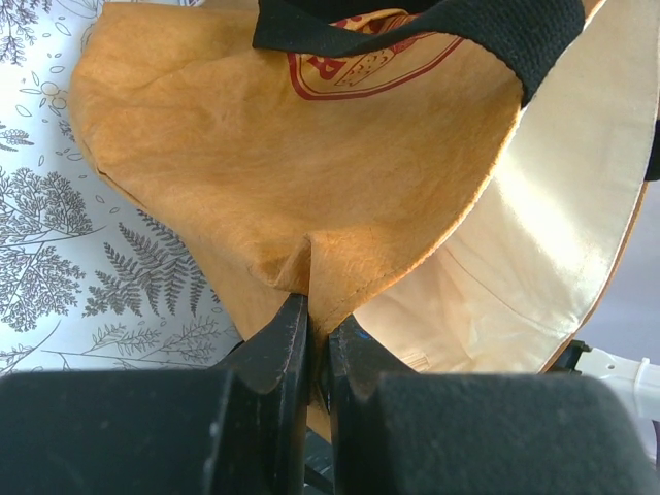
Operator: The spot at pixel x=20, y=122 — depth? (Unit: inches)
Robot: 10.1 in
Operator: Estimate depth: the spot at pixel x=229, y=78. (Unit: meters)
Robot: 0.268 m
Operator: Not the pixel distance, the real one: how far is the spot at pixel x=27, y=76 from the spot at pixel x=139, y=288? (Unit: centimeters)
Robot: 15.8 cm
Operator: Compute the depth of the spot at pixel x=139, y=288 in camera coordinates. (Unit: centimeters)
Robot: 30.9 cm
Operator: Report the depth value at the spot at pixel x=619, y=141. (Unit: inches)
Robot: 10.0 in
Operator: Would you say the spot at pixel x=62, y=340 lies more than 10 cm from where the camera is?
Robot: yes
